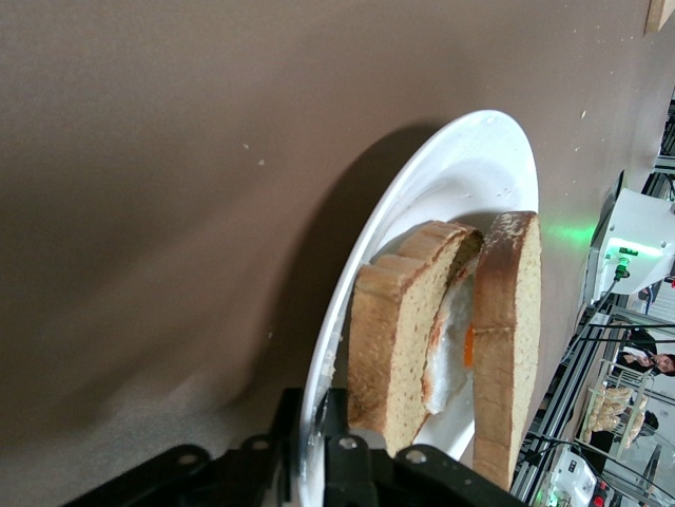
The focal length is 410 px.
Looking at this photo, what's the depth of the plate near (x=447, y=186) (cm)? Answer in a sentence.

I'd estimate 19.6 cm.

Compare the spot at (x=425, y=37) with the spot at (x=101, y=31): which one is closer to the camera? Answer in a sentence.

That would be the spot at (x=101, y=31).

What is the depth value of the spot at (x=254, y=45) (cm)? Tell me briefly.

Maybe 11.7 cm.

what is distance between the plate near (x=447, y=186) and the spot at (x=285, y=167)
I need it in cm. Answer in a sentence.

My estimate is 9.2 cm.

the depth at the spot at (x=285, y=167) (cm)? Tell me briefly.

Looks like 13.6 cm.

Work out which of the spot at (x=379, y=264) and the spot at (x=63, y=490) is closer to the camera. Answer in a sentence.

The spot at (x=63, y=490) is closer.

